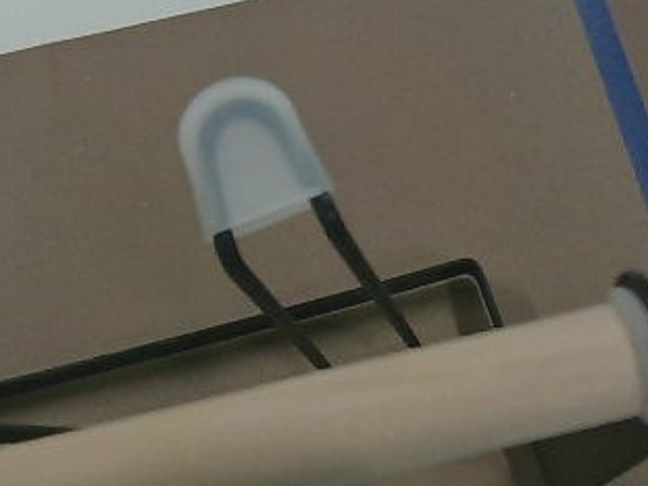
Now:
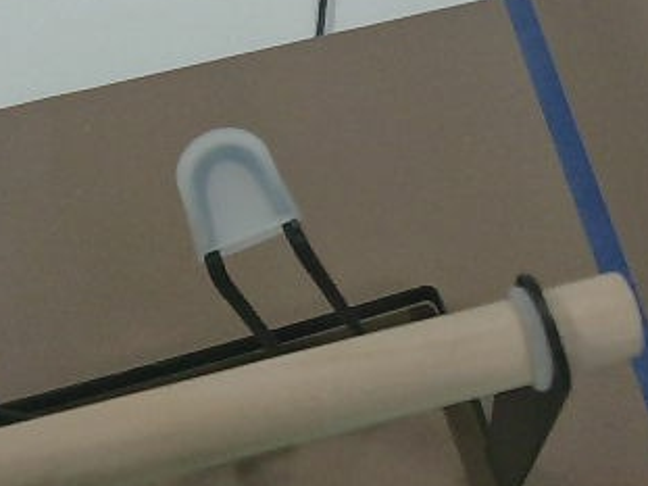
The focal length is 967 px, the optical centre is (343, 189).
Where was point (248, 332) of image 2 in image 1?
[261, 312]
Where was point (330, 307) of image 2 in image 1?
[358, 284]
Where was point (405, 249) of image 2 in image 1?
[440, 216]
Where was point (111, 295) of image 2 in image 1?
[114, 263]
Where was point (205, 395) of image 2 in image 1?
[212, 426]
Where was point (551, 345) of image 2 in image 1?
out of view
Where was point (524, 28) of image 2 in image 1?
out of view
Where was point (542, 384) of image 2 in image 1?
out of view
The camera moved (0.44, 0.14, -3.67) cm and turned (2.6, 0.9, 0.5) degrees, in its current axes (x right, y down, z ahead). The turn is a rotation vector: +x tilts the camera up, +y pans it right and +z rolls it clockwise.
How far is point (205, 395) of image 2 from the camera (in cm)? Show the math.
In image 1: (212, 426)
Lens distortion: small
With the camera's turn undone = (212, 426) rotated by (-2.6, -0.9, -0.5) degrees = (197, 475)
Parallax in y = 475 - 395 = 80 px
Pixels from centre = 475 - 189 = 286 px
Depth = (focal length * move down - pixels from centre * move ahead) / parallax = (967 * 0.14 - 286 * (-3.67)) / 80 = (135.38 - (-1049.62)) / 80 = 1185 / 80 = 14.8 cm
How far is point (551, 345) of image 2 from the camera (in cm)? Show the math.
In image 1: out of view, so can't triangulate
Estimated depth ≈ 14.7 cm
